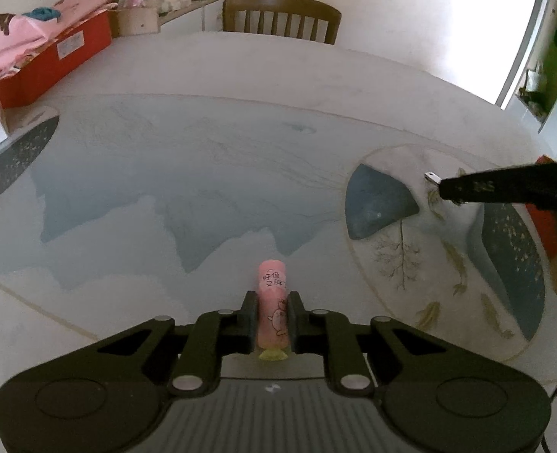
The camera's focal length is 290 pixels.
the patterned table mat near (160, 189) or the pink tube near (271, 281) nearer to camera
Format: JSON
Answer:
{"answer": "pink tube"}
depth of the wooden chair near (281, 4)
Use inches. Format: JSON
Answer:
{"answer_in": 33.2}
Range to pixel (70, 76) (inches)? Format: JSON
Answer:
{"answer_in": 14.7}
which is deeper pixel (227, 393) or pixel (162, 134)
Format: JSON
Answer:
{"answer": "pixel (162, 134)"}
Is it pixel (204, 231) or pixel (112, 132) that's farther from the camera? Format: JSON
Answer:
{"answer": "pixel (112, 132)"}
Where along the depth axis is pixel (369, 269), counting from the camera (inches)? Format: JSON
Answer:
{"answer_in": 7.6}
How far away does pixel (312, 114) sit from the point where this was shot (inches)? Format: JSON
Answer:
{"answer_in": 12.2}
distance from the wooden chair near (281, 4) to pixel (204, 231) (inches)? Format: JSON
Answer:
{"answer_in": 41.9}
